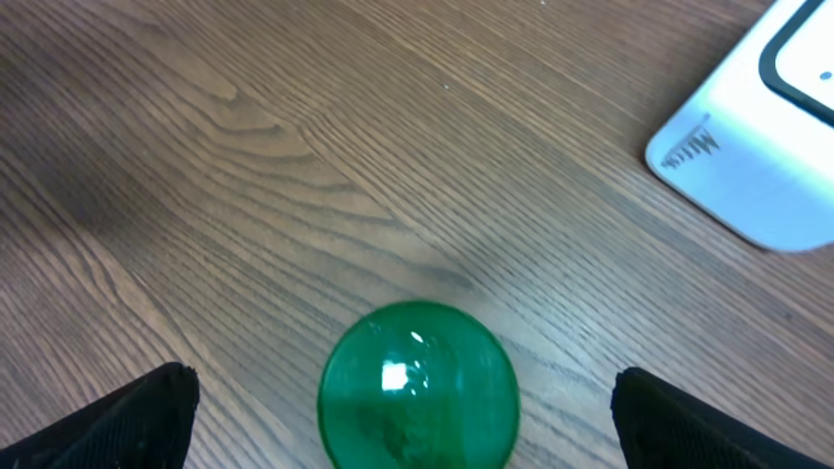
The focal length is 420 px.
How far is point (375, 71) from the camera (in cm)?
26.4
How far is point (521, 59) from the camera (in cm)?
25.9
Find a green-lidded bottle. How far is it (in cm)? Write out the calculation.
Location: (418, 390)
Endpoints: (321, 384), (516, 384)
Size in the image = 516 − 321 = 195 px
Real size ≈ 6.3 cm
Depth = focal length × real size ÷ size in the image = 420 × 6.3 ÷ 195 = 13.6 cm
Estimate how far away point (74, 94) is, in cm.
27.5
